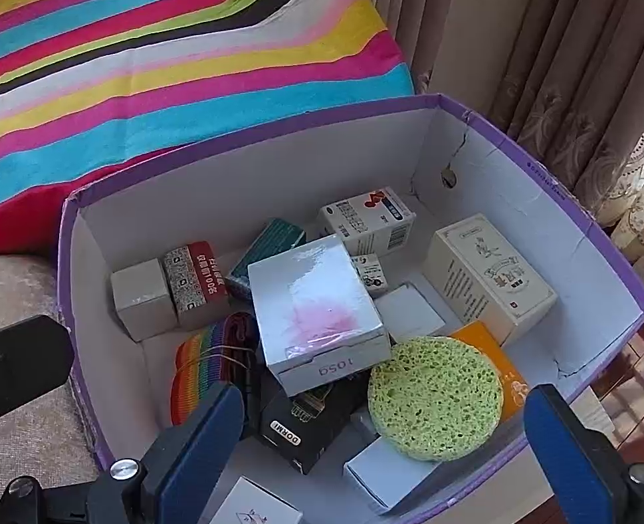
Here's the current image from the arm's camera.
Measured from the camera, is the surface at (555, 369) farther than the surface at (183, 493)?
yes
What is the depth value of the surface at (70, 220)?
Somewhere near 215 millimetres.
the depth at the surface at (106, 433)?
The camera is 146 millimetres from the surface at (106, 433).
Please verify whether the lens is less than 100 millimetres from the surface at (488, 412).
no
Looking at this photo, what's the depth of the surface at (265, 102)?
Depth: 296 millimetres.
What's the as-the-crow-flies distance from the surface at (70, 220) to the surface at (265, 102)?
Approximately 166 millimetres.
